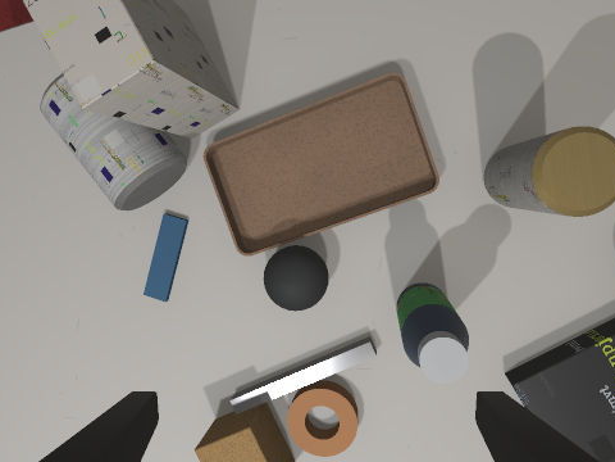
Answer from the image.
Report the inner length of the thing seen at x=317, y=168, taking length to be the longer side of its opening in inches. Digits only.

7

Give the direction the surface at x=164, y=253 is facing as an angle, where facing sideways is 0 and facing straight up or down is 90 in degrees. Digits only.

90

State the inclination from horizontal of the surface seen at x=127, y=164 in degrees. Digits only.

10

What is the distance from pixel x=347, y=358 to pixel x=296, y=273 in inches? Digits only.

4

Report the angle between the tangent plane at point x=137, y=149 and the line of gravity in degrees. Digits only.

58

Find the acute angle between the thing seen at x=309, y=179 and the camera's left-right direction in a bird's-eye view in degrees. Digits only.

20

